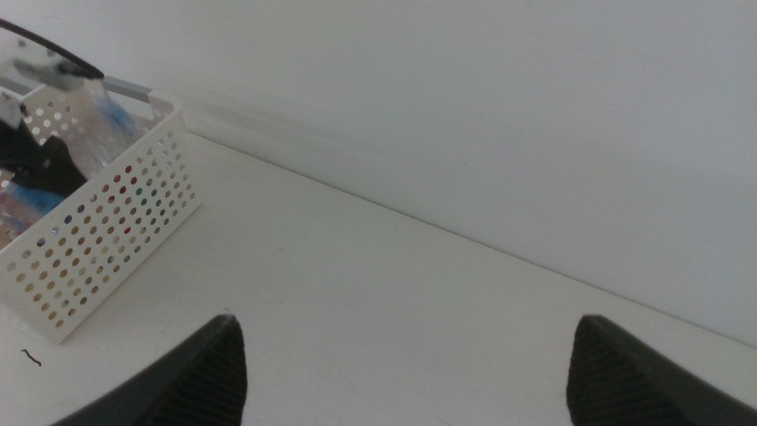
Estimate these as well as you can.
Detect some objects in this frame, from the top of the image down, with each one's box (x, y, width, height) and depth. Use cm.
- clear plastic bottle: [65, 82, 77, 98]; 67.6 cm
- white perforated basket: [0, 86, 200, 256]; 50.3 cm

